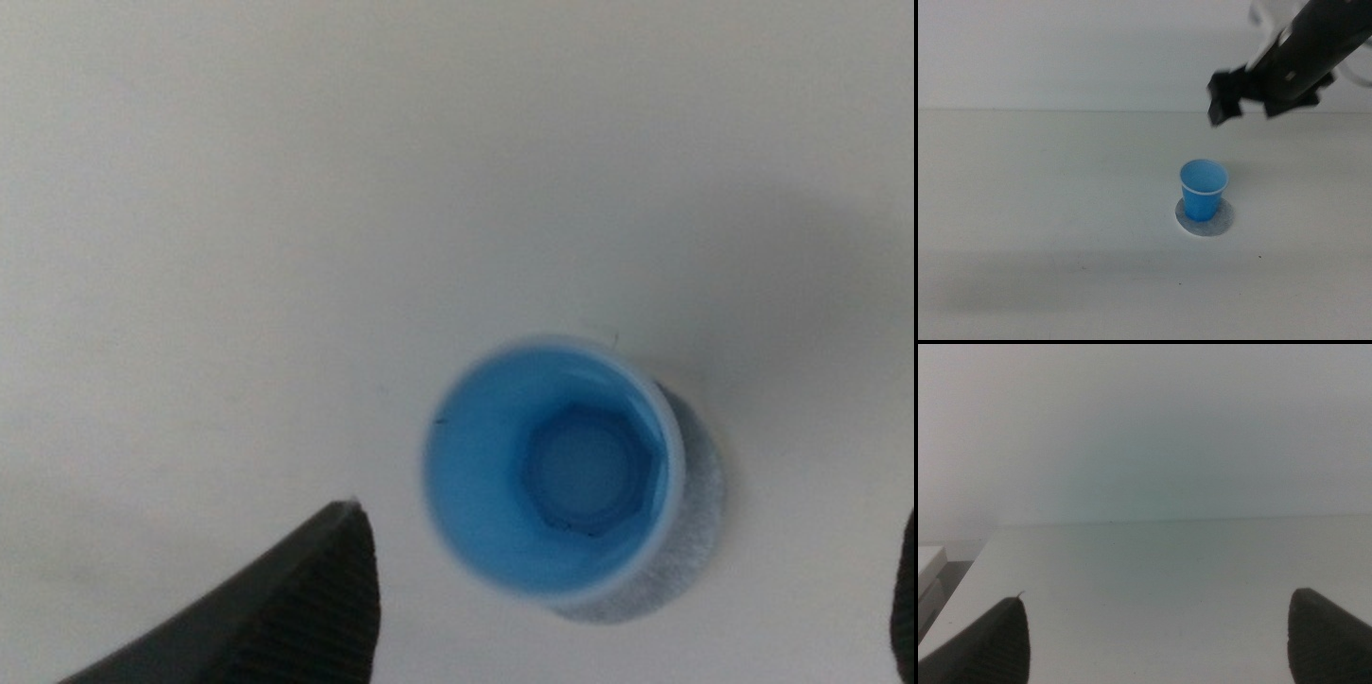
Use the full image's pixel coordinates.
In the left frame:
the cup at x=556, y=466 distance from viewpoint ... 29.8 centimetres
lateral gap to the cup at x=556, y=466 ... 1.7 centimetres left
